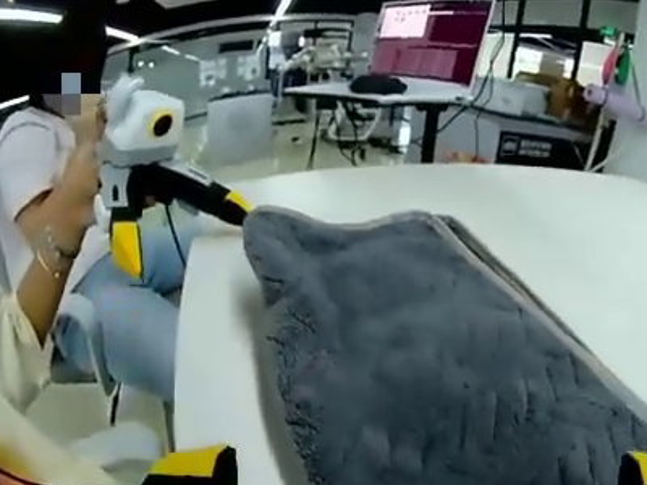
Does the camera see the folded grey plush towel at x=450, y=414 at a greater distance than point x=267, y=107? True or false? -> false
need distance point x=228, y=236 to the folded grey plush towel at x=450, y=414
(Unit: inches) -> approximately 11.3 inches
How far off is point x=298, y=411 from whoever took this picture, in inches? -> approximately 5.4 inches
